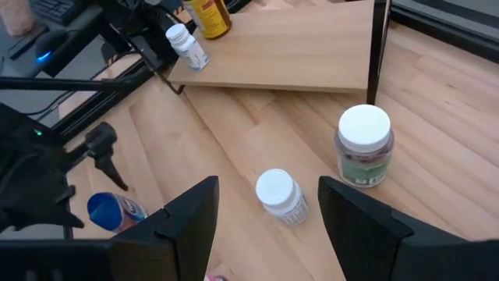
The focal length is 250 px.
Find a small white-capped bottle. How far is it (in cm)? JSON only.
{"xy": [184, 43], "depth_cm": 46.6}
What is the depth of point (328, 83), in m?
0.387
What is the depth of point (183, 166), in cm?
46.8
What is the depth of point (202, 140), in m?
0.485
